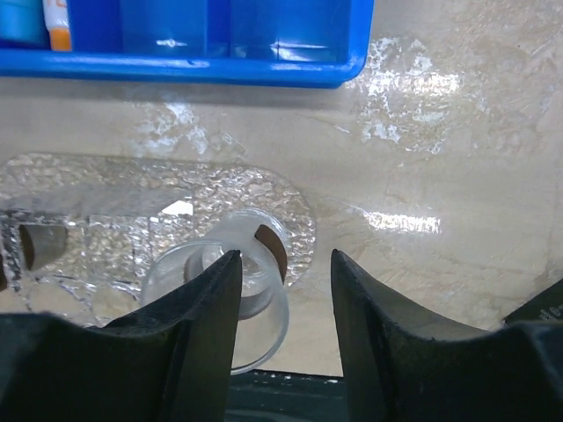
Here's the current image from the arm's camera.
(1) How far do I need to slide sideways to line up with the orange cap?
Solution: left 6.0 inches
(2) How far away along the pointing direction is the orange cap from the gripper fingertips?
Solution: roughly 6.3 inches
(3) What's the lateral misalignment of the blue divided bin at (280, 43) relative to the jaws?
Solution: left 0.2 inches
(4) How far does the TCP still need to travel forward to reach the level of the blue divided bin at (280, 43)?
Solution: roughly 7.0 inches
